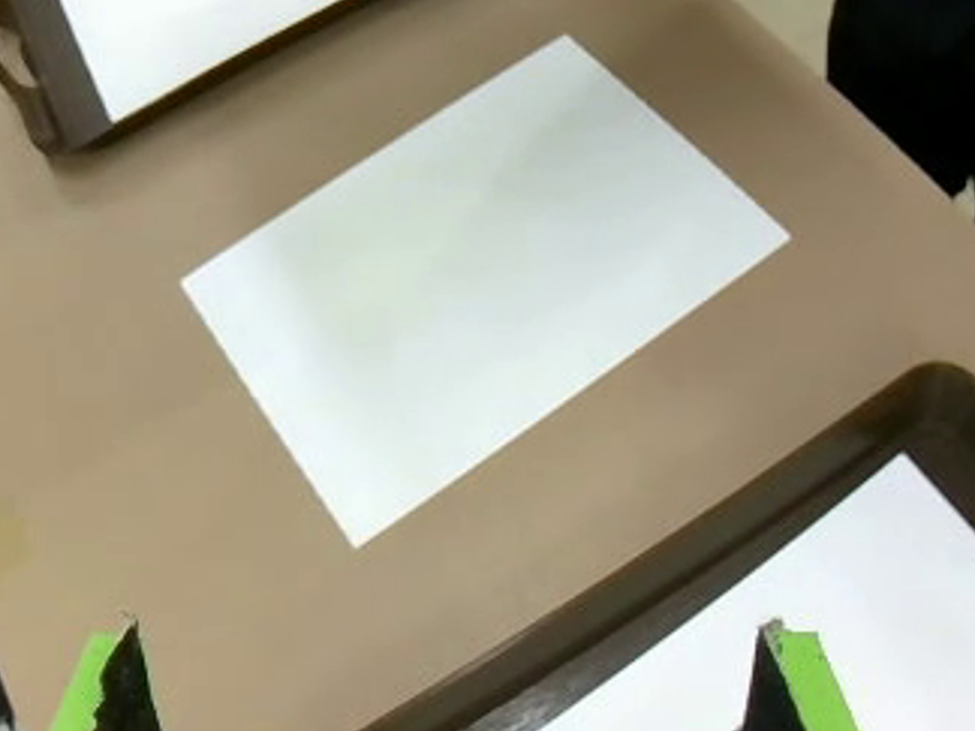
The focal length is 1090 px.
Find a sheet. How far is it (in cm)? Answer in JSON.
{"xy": [498, 257], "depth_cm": 62.1}
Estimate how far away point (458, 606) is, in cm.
52.8
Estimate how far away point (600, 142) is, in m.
0.649
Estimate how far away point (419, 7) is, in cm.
73.1
